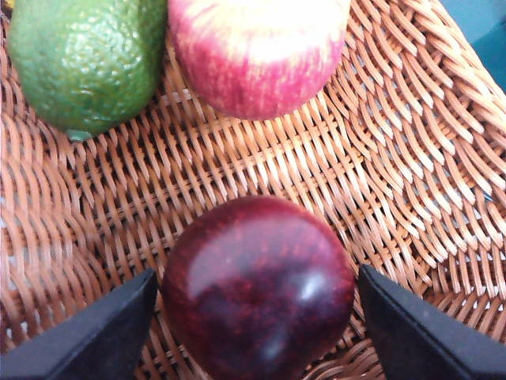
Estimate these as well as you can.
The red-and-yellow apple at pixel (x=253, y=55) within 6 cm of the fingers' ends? no
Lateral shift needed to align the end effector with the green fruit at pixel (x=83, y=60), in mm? left 62 mm
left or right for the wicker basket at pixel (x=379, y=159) right
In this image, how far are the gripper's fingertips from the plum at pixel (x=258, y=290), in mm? 25 mm
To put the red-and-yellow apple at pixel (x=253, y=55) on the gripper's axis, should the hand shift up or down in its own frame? up
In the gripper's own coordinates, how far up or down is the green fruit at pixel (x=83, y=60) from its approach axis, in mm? up 69 mm
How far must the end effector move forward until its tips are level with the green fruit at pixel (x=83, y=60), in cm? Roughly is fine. 3 cm
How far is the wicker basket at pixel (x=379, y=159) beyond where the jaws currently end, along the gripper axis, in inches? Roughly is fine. 2 in
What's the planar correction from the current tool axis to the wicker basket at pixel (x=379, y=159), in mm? right 56 mm, up 25 mm
